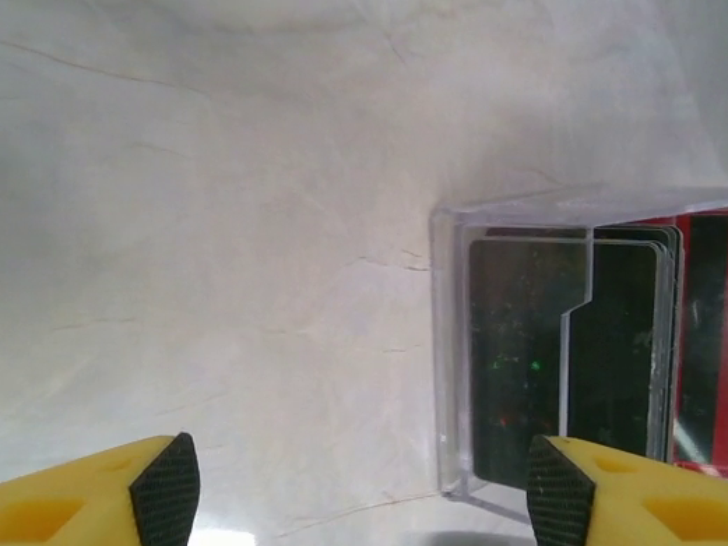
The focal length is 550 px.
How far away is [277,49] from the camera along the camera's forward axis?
0.14 metres

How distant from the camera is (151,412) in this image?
0.14 m

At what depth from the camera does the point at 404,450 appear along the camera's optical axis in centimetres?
18.8

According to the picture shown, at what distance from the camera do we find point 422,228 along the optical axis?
0.583ft

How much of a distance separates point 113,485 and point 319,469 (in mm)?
105

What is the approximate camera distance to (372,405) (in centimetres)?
17.7

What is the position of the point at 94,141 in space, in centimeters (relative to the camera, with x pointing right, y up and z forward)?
(-6.0, 2.9, 12.0)

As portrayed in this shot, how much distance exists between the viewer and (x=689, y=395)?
18.1 cm

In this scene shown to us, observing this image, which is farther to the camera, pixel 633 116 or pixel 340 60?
pixel 633 116

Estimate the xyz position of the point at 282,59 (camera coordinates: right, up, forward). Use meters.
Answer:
(-0.021, 0.056, 0.142)

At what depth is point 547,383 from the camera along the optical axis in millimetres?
173

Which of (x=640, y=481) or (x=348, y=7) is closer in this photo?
(x=640, y=481)

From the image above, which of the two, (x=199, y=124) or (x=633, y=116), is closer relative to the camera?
(x=199, y=124)

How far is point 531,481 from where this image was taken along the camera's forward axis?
93 mm

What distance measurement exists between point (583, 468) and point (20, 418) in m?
0.12

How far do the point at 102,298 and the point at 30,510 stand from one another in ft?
0.21

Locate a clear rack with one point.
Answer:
[447,341]

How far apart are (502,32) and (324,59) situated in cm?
7.2
